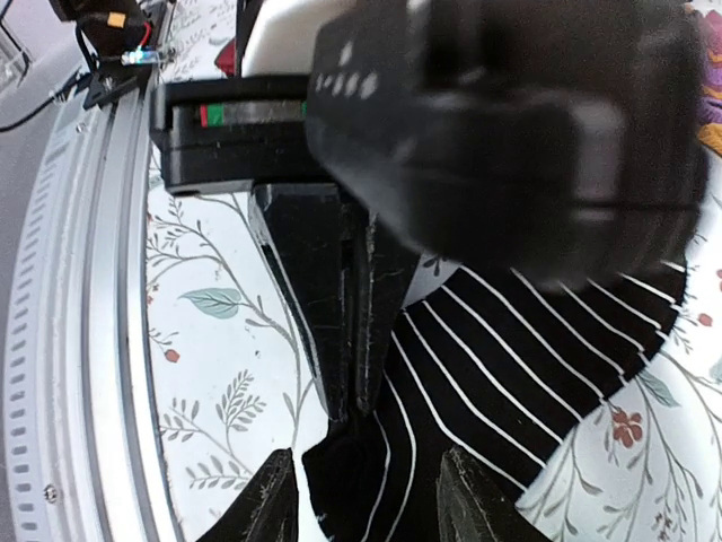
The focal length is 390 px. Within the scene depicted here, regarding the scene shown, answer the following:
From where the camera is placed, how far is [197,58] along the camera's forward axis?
26.7 cm

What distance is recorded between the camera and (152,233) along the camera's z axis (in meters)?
0.190

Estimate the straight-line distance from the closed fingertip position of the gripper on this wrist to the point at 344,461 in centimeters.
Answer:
2.6

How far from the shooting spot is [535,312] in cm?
13.6

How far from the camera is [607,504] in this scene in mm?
105

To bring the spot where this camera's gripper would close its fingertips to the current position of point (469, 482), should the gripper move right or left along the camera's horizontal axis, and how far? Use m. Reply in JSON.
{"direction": "right", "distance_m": 0.022}

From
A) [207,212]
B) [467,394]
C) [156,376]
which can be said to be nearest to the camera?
[467,394]

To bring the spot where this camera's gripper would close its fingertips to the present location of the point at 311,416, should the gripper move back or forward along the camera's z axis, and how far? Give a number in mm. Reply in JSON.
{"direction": "forward", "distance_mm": 45}

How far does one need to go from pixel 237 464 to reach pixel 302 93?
13.3cm

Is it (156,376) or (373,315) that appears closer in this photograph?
(373,315)

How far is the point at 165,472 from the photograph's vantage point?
0.438ft

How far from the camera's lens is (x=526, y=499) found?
113mm

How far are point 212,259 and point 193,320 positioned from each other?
31 mm

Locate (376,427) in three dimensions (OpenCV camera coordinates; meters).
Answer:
(0.005, 0.056, 0.128)

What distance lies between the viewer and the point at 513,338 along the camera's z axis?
134 mm

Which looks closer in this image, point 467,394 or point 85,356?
point 467,394

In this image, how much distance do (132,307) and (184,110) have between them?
13.1 centimetres

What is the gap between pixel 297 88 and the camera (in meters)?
0.087

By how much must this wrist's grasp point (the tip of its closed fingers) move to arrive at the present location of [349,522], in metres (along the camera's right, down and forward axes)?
(-0.006, 0.033, 0.017)

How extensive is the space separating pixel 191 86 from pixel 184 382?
0.404 feet

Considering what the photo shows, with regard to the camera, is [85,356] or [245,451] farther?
[85,356]

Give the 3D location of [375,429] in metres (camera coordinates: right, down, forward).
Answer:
(0.004, 0.057, 0.128)

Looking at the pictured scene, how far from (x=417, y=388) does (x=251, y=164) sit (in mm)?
94

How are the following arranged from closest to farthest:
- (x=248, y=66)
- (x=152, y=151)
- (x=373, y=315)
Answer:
1. (x=248, y=66)
2. (x=373, y=315)
3. (x=152, y=151)

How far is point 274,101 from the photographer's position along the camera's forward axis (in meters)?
0.086

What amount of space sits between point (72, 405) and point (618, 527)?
25.4 cm

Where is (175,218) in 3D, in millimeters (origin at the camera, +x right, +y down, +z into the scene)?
(-102, -27, 191)
